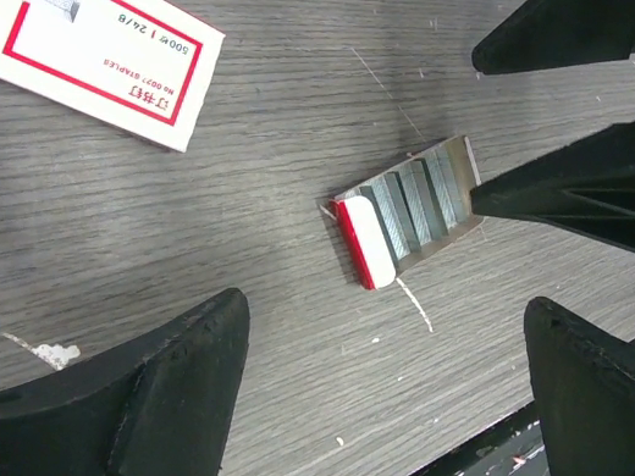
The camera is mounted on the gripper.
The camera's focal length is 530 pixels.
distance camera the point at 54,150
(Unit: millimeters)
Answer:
158 mm.
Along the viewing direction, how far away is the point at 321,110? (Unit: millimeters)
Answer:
197 mm.
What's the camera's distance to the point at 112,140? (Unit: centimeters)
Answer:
16.5 cm.
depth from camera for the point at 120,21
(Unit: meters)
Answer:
0.151 m.
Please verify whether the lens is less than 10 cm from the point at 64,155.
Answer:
No.
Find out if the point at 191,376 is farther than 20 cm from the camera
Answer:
No.
